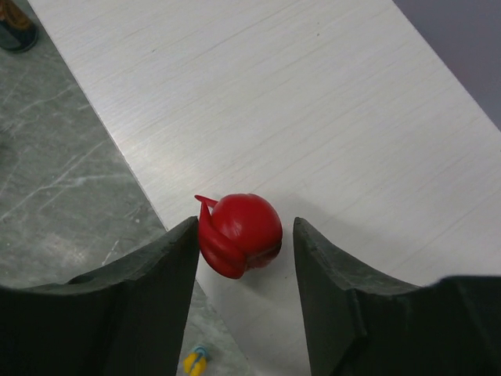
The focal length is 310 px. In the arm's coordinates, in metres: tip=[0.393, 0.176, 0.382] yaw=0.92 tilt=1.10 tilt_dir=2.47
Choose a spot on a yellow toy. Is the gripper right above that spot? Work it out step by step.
Yellow toy: pixel (196, 362)
Going straight down, the gripper lands at: (245, 224)
Offset right in the picture: about -0.069 m
Offset up in the picture: about -0.160 m
Picture right, in the arm's axes = (cos(yaw), sin(yaw)) = (cos(0.92), sin(0.92)) = (0.606, 0.796)
Picture up, in the arm's axes = (-sin(yaw), cos(yaw)) = (-0.796, 0.606)
Move = offset right * picture right + offset up * picture up = -0.069 * (0.606, 0.796) + (-0.160) * (-0.796, 0.606) = (0.086, -0.152) m
New position = tip + move = (0.393, 0.176) + (0.086, -0.152) = (0.479, 0.024) m
Length of the move = sqrt(0.086^2 + (-0.152)^2) = 0.175 m
Lined up (within 0.02 m)? 0.175 >= 0.02, so no
